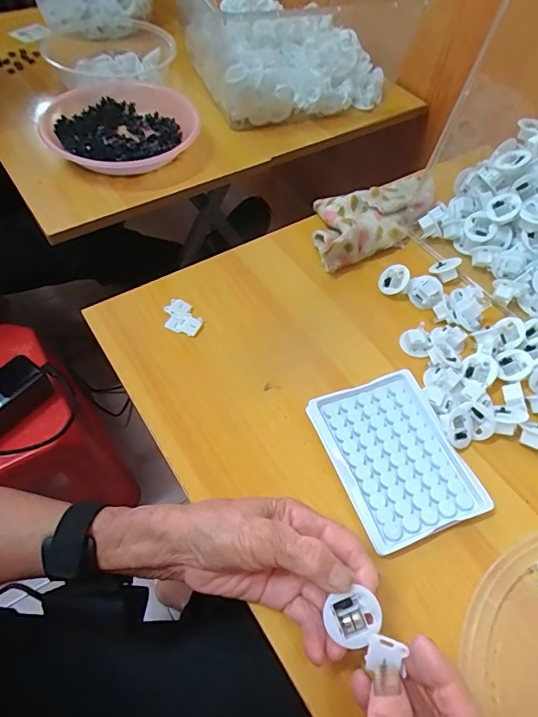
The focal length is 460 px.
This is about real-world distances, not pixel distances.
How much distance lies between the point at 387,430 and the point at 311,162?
691 millimetres

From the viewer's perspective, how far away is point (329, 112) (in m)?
0.61

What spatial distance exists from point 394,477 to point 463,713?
0.15 meters

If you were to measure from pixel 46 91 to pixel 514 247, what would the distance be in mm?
553

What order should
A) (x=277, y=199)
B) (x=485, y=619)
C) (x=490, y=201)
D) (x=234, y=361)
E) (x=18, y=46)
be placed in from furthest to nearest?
(x=277, y=199)
(x=18, y=46)
(x=490, y=201)
(x=234, y=361)
(x=485, y=619)

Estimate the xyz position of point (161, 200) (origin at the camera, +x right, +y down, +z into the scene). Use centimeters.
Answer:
(-12.2, -17.8, 52.1)

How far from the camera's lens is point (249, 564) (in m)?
0.27

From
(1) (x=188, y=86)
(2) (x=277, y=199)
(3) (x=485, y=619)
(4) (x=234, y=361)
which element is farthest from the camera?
(2) (x=277, y=199)

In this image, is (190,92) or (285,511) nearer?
(285,511)

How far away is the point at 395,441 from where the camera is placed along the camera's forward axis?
0.37 m

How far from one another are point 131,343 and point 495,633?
346 millimetres

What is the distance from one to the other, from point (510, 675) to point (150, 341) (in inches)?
14.03

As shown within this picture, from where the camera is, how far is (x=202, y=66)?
0.60m

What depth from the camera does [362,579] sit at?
0.28 meters

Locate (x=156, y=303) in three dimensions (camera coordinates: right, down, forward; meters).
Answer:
(-0.105, -0.052, 0.433)

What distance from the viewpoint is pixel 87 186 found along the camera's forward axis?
1.640 ft

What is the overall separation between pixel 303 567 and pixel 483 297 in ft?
1.04

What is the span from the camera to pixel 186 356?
0.41 m

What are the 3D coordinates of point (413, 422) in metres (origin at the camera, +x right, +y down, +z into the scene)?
(0.119, 0.052, 0.380)

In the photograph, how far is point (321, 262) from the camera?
47.8 centimetres

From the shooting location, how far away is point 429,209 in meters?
0.50

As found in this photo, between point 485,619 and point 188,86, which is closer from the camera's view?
point 485,619
